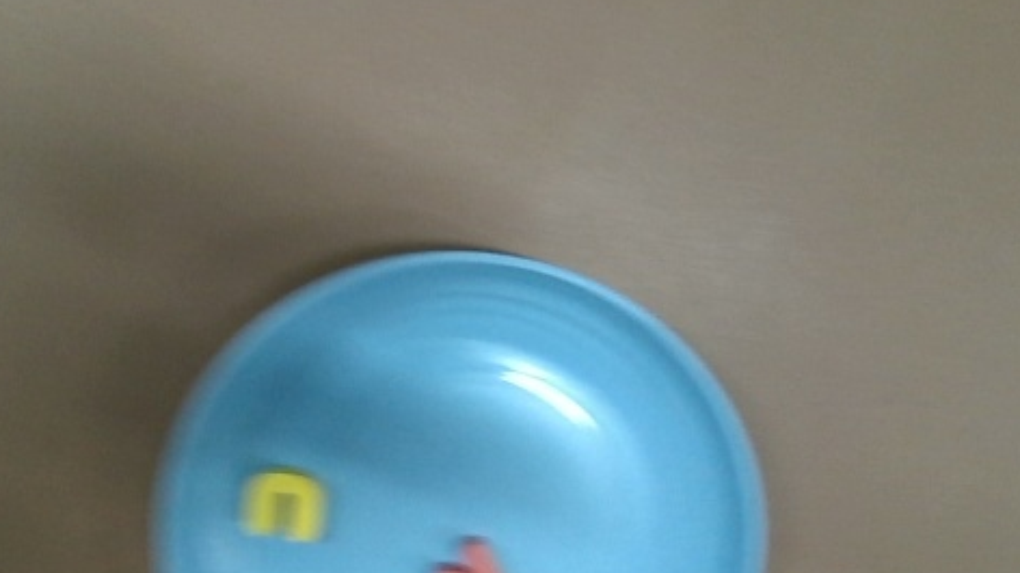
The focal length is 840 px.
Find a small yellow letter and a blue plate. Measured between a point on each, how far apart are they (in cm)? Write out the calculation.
Small yellow letter: pixel (288, 498), depth ≈ 28.5 cm
Blue plate: pixel (461, 498), depth ≈ 29.0 cm
Difference in the image plane ≈ 5.9 cm
Depth difference = 29.0 - 28.5 = 0.5 cm
Total distance = √(difference in the image plane² + depth difference²) = √(5.9² + 0.5²) = 5.9 cm
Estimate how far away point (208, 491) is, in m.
0.278
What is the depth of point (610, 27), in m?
0.265
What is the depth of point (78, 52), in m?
0.265
